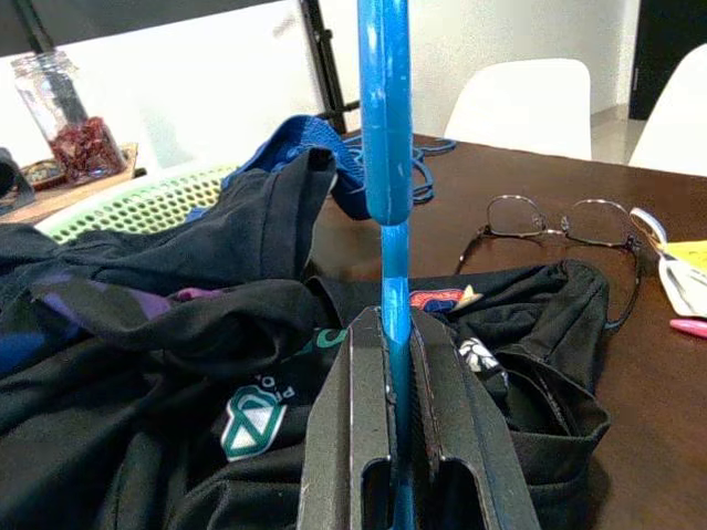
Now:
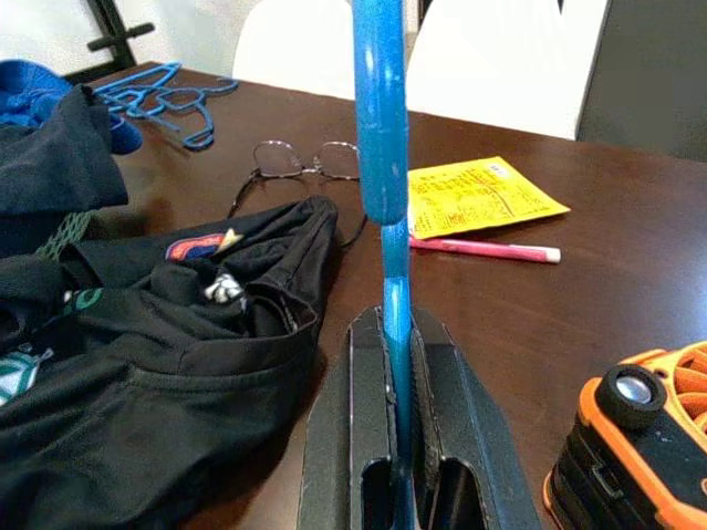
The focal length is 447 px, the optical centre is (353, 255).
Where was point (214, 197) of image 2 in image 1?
[436, 251]
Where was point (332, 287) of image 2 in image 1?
[598, 375]
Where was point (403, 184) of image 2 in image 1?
moved
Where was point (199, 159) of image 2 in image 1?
[419, 213]
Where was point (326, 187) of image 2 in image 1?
[570, 252]
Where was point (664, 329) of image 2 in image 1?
out of view
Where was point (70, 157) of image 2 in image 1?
[324, 194]
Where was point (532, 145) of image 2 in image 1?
out of view
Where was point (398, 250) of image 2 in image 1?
moved
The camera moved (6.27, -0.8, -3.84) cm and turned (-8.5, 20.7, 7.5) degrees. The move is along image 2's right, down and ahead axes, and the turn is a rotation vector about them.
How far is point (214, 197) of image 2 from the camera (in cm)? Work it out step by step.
Same point in image 1: (436, 251)
Lens distortion: small
Corrected for the turn = (436, 251) rotated by (8.5, -20.7, -7.5) degrees = (267, 183)
Shift in x = 267 − 214 = 53 px
Pixels from centre = 267 − 353 = -86 px
Depth = (focal length × move right − pixels from centre × move ahead) ÷ shift = (447 × 6.27 − (-86) × (-3.84)) ÷ 53 = (2802.69 − 330.24) ÷ 53 = 2472.45 ÷ 53 = 46.6 cm
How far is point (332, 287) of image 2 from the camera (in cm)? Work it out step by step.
Same point in image 1: (598, 375)
Lens distortion: small
Corrected for the turn = (598, 375) rotated by (8.5, -20.7, -7.5) degrees = (420, 277)
Shift in x = 420 − 332 = 88 px
Pixels from centre = 420 − 353 = 67 px
Depth = (focal length × move right − pixels from centre × move ahead) ÷ shift = (447 × 6.27 − 67 × (-3.84)) ÷ 88 = (2802.69 − (-257.28)) ÷ 88 = 3059.97 ÷ 88 = 34.8 cm
